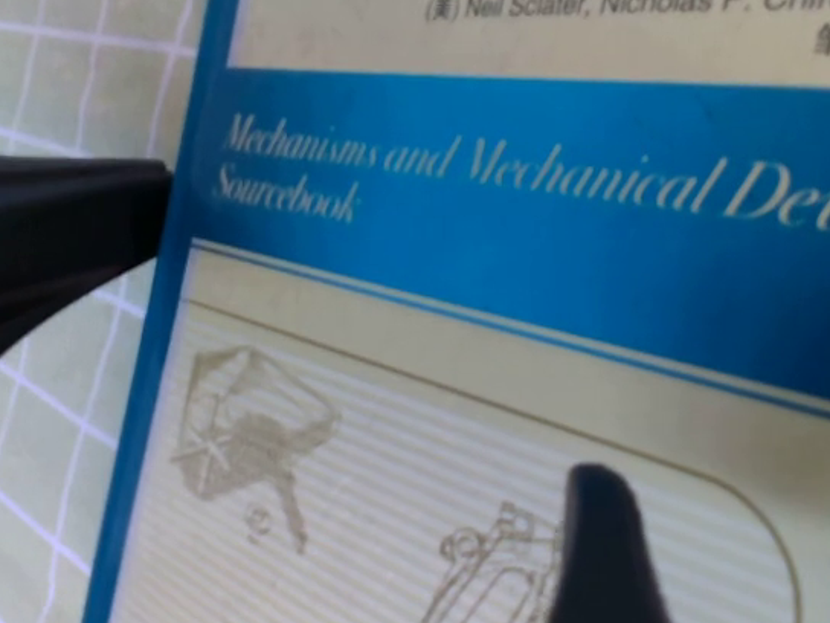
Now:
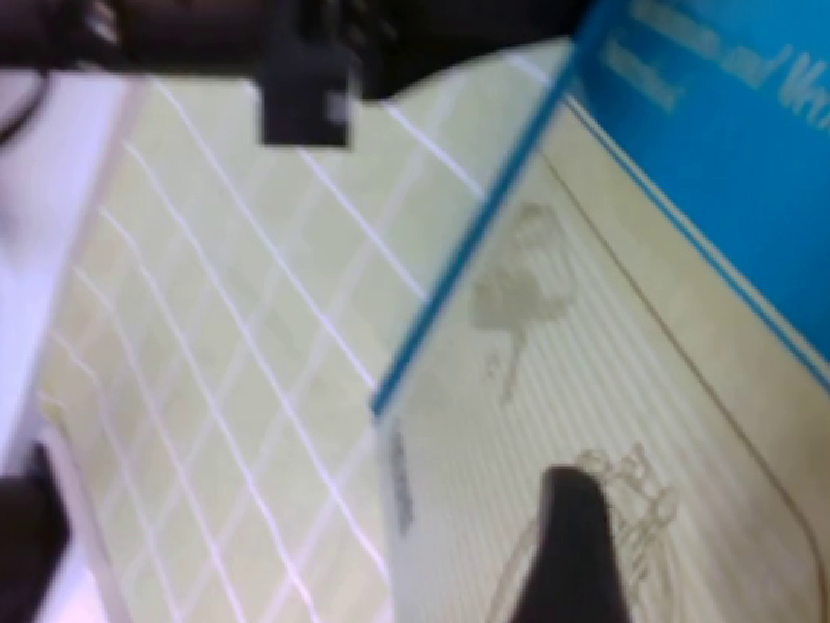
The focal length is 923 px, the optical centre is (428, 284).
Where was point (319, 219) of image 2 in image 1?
[26, 426]
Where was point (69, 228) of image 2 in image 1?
out of view
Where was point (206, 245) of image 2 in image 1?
out of view
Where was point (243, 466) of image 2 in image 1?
out of view
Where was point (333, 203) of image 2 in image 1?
[37, 404]
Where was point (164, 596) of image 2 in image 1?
out of view
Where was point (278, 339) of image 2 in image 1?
[3, 580]
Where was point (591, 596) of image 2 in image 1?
on the gripper
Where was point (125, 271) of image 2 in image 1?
out of view
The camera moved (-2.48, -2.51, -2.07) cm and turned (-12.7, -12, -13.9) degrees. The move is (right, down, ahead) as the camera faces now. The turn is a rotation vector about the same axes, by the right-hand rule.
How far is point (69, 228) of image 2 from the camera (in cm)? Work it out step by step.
Same point in image 1: out of view, so can't triangulate
Depth ≈ 60.6 cm
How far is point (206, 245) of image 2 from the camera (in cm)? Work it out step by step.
Same point in image 1: out of view, so can't triangulate
Depth ≈ 43.5 cm
